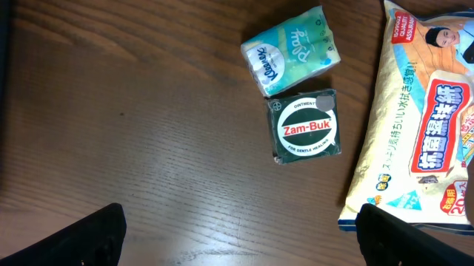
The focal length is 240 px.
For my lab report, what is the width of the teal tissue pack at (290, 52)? 5.1 cm.
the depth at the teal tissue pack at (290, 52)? 20.3 cm.
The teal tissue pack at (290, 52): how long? 7.6 cm.
